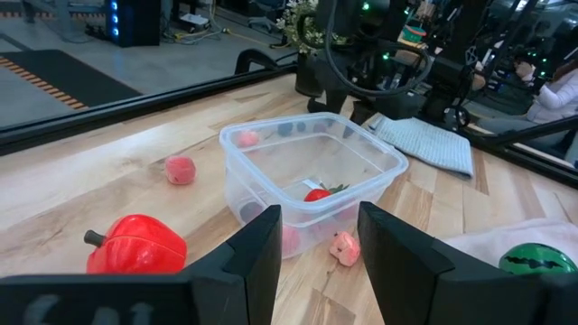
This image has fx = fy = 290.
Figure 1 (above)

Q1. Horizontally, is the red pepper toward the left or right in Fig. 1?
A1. left

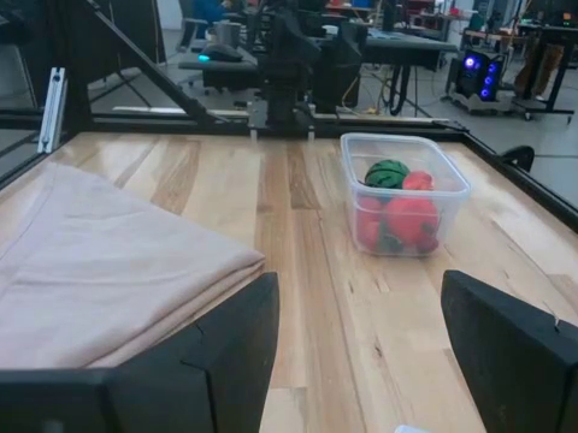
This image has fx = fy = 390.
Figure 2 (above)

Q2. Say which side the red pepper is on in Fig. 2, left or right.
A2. right

